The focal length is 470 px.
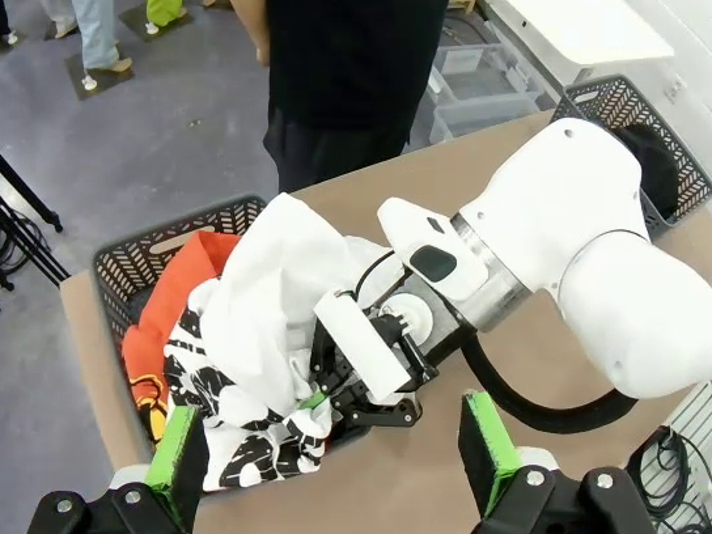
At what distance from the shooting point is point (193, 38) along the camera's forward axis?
2.052m

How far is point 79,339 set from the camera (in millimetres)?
553

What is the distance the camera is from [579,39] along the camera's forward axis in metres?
1.036

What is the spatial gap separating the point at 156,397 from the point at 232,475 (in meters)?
0.112

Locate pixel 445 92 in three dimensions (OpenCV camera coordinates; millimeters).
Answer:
(391, -746, 1916)

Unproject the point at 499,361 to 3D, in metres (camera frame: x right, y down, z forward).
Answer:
(0.199, 0.131, 0.627)

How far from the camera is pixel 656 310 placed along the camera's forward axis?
245mm

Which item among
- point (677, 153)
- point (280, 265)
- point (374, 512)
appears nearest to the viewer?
point (280, 265)

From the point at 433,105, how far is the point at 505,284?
6.088ft

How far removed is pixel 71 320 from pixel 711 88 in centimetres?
221.3

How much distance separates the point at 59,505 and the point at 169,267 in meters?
0.439

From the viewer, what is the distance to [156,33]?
2048 millimetres

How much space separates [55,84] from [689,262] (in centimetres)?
249.9

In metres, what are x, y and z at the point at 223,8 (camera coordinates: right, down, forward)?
(-0.693, -1.381, 2.194)

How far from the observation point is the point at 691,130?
5.339 ft

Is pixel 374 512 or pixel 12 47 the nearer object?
pixel 374 512

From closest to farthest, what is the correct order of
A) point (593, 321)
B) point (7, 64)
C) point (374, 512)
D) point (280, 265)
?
point (593, 321)
point (280, 265)
point (374, 512)
point (7, 64)

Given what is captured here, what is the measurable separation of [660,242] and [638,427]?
0.361m

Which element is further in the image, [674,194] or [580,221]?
[674,194]

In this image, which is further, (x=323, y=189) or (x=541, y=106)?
(x=541, y=106)

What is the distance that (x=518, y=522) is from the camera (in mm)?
82

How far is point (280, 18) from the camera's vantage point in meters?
0.695

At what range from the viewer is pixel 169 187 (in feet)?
5.452
